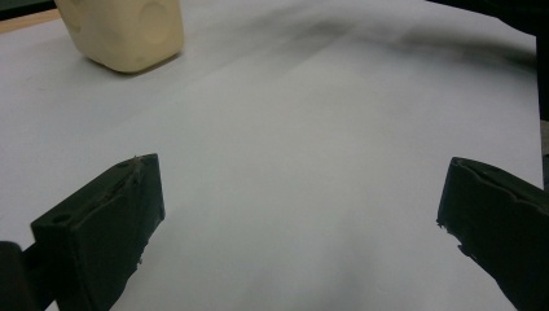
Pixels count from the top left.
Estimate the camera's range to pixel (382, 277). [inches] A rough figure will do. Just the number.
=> 6
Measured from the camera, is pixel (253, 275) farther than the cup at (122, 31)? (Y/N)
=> N.
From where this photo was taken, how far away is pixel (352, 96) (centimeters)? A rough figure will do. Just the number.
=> 26
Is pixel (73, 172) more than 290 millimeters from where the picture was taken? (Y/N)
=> N.
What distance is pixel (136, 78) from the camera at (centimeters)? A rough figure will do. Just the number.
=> 26
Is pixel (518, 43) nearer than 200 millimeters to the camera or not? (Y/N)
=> N.
